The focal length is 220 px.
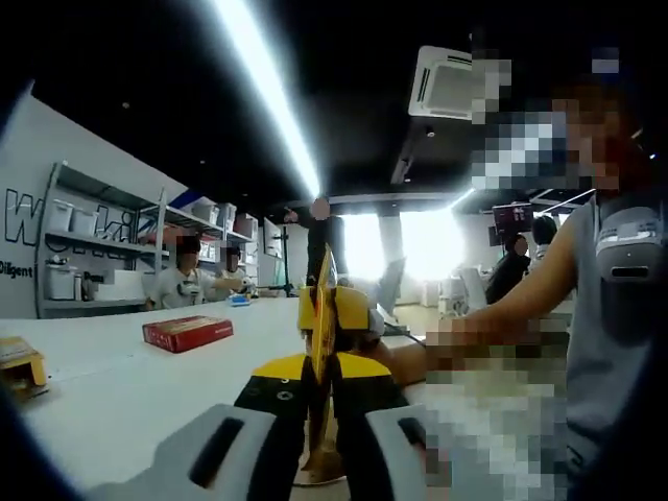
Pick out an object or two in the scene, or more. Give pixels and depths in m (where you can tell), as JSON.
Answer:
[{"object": "yellow box", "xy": [21, 365]}, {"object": "red box", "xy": [188, 333], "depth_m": 0.426}]

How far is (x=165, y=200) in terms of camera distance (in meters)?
2.012

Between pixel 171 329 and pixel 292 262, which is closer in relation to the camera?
pixel 171 329

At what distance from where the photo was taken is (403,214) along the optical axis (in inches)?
191.45

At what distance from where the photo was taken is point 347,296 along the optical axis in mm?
185

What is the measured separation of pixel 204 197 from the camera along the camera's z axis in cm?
327.3

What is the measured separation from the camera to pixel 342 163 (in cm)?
351.6

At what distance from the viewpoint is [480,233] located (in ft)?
14.156

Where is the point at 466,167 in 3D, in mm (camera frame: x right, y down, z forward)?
(2622, -1640, 3391)

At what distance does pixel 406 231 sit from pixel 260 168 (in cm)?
335.5

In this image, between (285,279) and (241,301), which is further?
(285,279)

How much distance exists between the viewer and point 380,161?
3446 millimetres

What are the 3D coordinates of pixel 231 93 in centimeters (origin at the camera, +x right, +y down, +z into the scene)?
(-100.3, -164.9, 167.0)

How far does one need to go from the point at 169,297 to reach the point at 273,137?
2.334 m

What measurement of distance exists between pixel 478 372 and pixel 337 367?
0.281 meters

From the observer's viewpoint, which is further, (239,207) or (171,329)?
(239,207)

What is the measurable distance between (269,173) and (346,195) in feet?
5.872

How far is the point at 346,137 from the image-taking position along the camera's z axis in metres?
2.797
